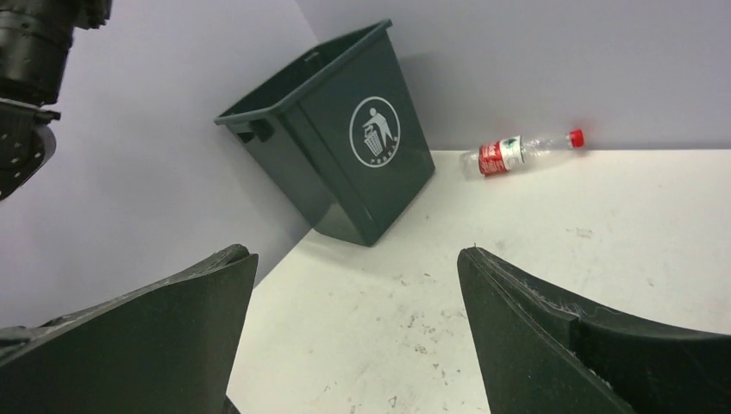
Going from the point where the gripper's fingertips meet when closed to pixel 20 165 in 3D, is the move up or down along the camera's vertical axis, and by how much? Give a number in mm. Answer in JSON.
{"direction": "up", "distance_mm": 57}

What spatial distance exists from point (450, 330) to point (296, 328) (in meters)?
0.297

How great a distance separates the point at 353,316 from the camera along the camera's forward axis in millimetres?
640

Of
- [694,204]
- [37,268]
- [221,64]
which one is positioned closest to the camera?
[694,204]

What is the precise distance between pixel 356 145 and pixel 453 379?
0.407 meters

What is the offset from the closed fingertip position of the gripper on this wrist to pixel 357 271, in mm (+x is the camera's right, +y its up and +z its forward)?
(-8, -108, 581)

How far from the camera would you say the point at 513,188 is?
698 mm

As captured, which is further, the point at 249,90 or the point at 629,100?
the point at 249,90

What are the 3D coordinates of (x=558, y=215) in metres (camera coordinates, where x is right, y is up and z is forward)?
(0.314, -0.014, 0.598)

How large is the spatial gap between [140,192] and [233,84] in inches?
11.63

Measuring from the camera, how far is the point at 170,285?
0.316 ft

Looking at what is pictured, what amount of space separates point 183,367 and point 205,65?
2.629 feet

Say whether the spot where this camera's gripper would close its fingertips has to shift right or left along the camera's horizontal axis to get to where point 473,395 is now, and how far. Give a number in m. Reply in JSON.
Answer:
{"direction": "right", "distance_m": 0.136}

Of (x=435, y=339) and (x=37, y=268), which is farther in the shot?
(x=37, y=268)

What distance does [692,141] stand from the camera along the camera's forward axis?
22.39 inches

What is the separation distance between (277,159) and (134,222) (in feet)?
0.986

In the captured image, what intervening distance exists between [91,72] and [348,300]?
0.601 metres

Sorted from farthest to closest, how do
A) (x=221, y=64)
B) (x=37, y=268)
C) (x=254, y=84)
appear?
(x=254, y=84) → (x=221, y=64) → (x=37, y=268)

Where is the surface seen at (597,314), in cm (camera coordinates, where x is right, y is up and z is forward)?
(5.1, -2.3, 8.0)

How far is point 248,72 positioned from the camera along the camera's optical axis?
2.706 feet

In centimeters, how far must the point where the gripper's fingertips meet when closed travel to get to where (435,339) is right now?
43.0

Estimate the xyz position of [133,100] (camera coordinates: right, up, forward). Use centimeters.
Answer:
(-42.6, 19.6, 68.7)

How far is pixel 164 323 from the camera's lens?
81 millimetres

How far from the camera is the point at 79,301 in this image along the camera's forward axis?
0.669 metres

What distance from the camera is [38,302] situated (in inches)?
24.83

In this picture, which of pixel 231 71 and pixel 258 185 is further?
pixel 258 185

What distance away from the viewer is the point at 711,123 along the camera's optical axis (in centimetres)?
53.9
